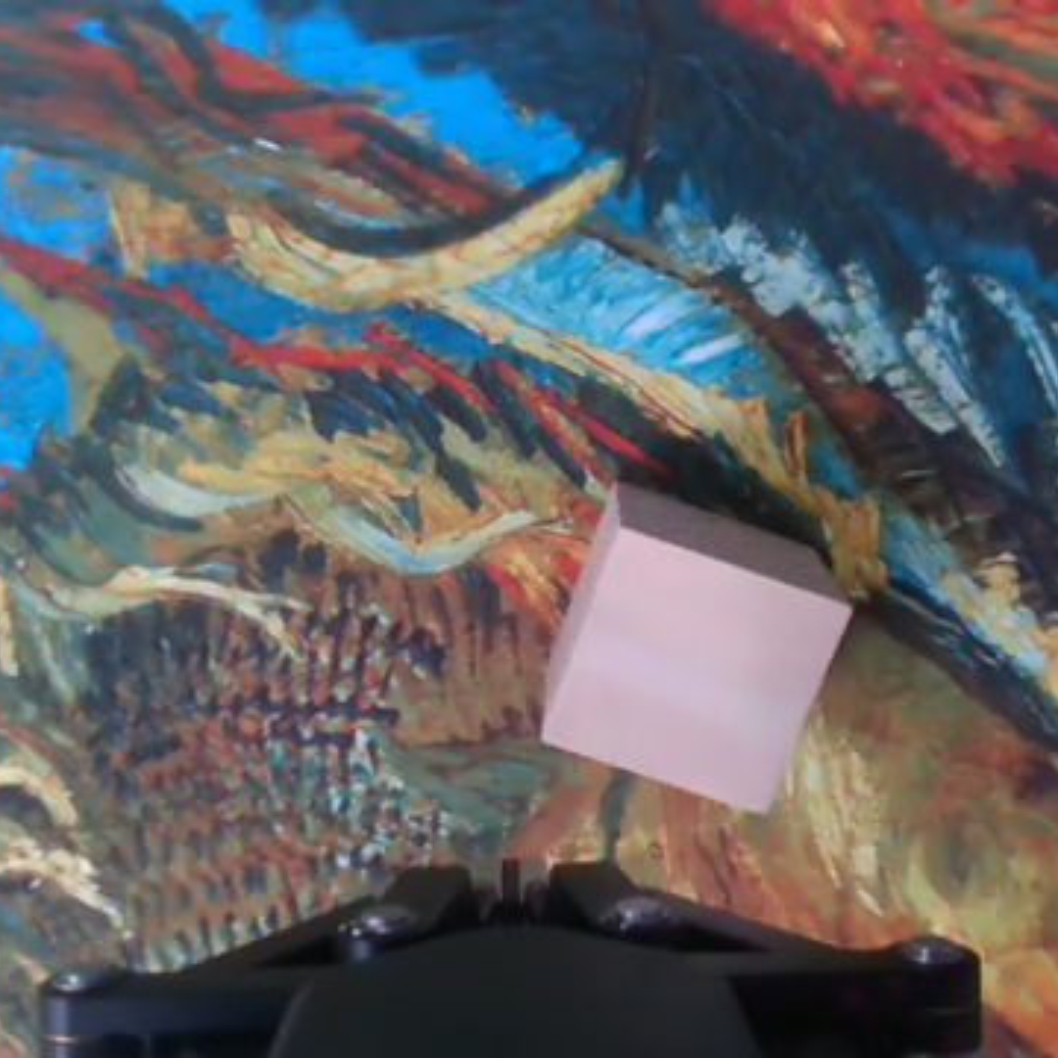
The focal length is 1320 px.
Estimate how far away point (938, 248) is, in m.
0.348
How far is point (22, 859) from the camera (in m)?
0.401
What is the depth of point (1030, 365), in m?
0.355
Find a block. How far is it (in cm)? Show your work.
Position in the image: (706, 618)
Edges: (651, 776), (739, 524)
Size in pixels = √((739 - 651)² + (776 - 524)²) = 267 px
Real size ≈ 7.0 cm
Depth = focal length × real size / size in pixels = 1320 × 7.0 / 267 = 34.6 cm
